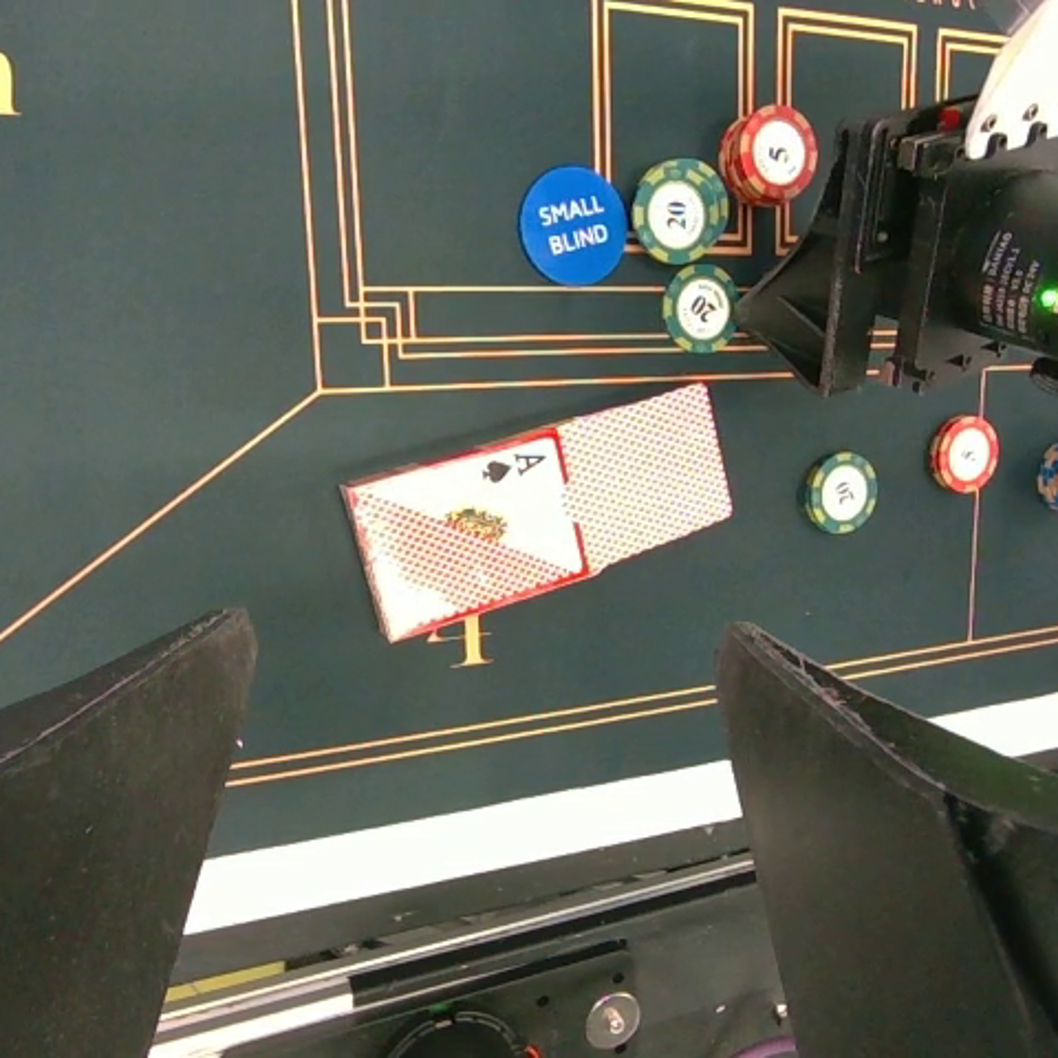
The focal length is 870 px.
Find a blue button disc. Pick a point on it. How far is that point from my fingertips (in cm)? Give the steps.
Where the fingertips would meet: pixel (479, 638), depth ≈ 14.9 cm
Blue button disc: pixel (574, 210), depth ≈ 36.4 cm
Ahead = object depth - fingertip depth = 36.4 - 14.9 = 21.5 cm
Right of the fingertips ≈ 3.2 cm
Down from the fingertips ≈ -15.5 cm
Distance = √(ahead² + right² + down²) = √(21.5² + 3.2² + (-15.5)²) = 26.7 cm
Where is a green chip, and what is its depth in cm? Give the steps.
Position in the image: (682, 199)
Opposite edges: (682, 159), (682, 263)
Size in pixels = 263 - 159 = 104 px
Real size ≈ 4.3 cm
Distance = focal length · real size / size in pixels = 870 · 4.3 / 104 = 36.0 cm
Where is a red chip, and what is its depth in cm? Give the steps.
Position in the image: (770, 144)
Opposite edges: (769, 106), (769, 203)
Size in pixels = 203 - 106 = 97 px
Real size ≈ 4.1 cm
Distance = focal length · real size / size in pixels = 870 · 4.1 / 97 = 36.8 cm
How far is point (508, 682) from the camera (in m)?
0.391
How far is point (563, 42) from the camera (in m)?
0.356
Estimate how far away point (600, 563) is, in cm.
37.3
